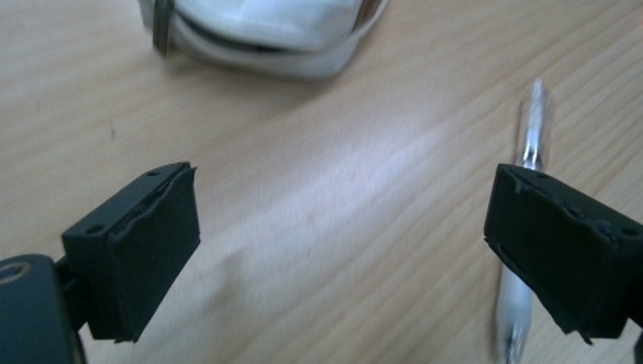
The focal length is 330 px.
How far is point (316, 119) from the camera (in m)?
0.163
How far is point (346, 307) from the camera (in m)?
0.126
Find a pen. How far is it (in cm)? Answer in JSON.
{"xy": [511, 308], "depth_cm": 13.0}
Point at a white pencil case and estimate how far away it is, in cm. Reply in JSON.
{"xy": [282, 38], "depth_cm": 15.1}
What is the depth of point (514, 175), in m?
0.085
